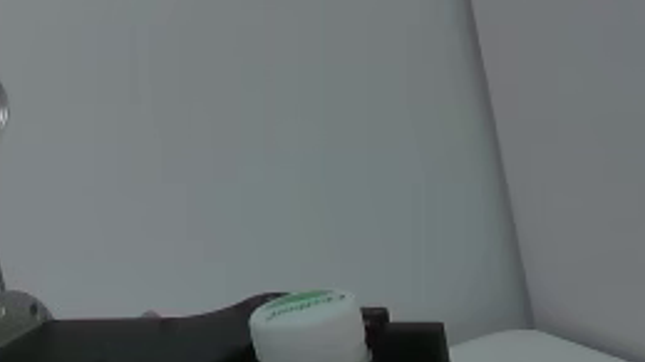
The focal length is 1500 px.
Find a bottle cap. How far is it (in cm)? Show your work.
Position in the image: (308, 335)
Edge pixels: (253, 347), (363, 328)
Apparent size = √((363 - 253)² + (347 - 328)²) = 112 px
Real size ≈ 3.3 cm
Distance = focal length · real size / apparent size = 1500 · 3.3 / 112 = 44.2 cm
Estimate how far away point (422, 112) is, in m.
0.993
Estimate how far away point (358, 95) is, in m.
0.976
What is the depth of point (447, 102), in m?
0.999
